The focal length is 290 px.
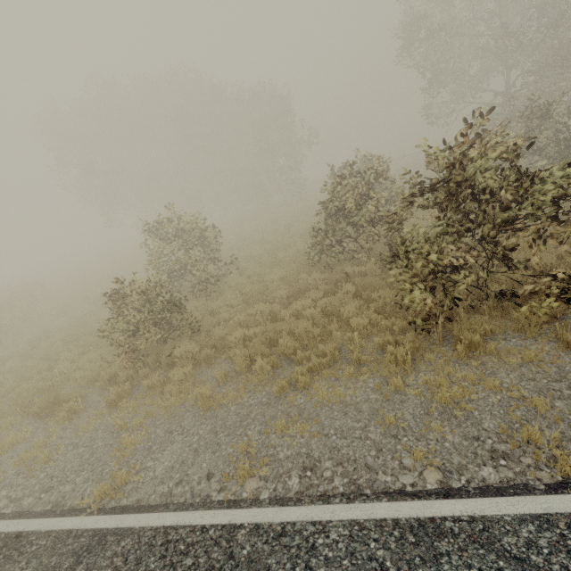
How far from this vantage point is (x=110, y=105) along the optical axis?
31391 mm

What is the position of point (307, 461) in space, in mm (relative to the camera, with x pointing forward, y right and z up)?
(4074, 312, -2515)

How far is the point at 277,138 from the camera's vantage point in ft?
101

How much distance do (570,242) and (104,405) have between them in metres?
12.6

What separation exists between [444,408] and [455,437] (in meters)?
0.49

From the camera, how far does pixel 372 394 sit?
15.8ft

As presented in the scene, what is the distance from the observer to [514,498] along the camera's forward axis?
9.56ft

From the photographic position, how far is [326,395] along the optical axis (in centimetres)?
496

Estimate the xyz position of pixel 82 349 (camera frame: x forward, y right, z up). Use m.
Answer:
(10.19, -7.24, -2.28)

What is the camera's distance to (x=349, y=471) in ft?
12.4

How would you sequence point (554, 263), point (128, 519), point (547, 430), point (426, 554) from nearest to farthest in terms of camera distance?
point (426, 554) < point (547, 430) < point (128, 519) < point (554, 263)

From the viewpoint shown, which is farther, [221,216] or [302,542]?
[221,216]

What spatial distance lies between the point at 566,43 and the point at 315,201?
18037mm

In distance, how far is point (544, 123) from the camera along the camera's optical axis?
12.2 metres

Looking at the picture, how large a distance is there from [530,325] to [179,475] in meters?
6.55

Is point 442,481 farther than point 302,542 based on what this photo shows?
Yes

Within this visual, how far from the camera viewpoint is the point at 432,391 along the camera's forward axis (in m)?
4.50

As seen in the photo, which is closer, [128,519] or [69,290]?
[128,519]

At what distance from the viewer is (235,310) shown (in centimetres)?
959

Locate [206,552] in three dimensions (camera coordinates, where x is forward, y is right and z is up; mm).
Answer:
(3242, -897, -3034)

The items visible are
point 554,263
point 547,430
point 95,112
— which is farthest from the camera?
point 95,112

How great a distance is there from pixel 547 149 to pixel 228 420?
51.2 ft

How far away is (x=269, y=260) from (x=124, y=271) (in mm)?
14318
